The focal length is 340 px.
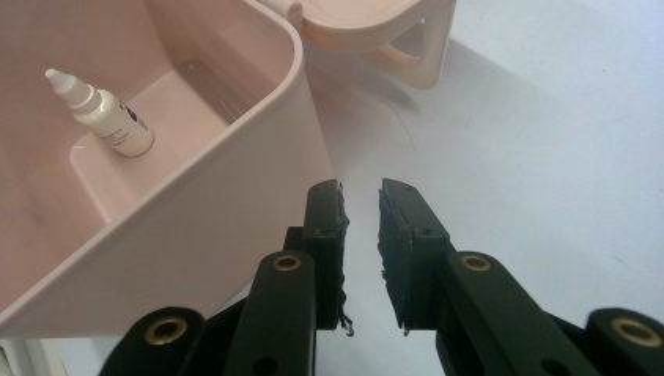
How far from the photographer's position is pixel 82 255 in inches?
4.16

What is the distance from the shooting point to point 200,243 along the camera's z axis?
14.1cm

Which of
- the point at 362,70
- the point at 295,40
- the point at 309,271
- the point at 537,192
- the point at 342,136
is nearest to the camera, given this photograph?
the point at 309,271

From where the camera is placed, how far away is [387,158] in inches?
9.57

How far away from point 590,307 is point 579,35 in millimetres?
201

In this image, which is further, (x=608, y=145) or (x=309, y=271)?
(x=608, y=145)

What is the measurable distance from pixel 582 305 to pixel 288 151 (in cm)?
18.1

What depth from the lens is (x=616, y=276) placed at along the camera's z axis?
191 millimetres

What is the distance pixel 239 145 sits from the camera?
0.401ft

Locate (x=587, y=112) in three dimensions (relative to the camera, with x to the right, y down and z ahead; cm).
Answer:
(17.5, -5.2, 23.2)

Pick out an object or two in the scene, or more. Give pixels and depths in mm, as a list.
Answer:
- small white dropper bottle (104, 118): 237 mm

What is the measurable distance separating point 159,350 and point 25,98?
292mm

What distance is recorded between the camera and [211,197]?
0.131m

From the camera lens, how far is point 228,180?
132 millimetres

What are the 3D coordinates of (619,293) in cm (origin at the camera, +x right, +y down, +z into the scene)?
(15.8, 5.8, 18.7)

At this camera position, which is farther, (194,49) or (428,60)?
(194,49)

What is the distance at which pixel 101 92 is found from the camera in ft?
0.779

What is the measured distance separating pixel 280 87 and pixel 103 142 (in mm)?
245
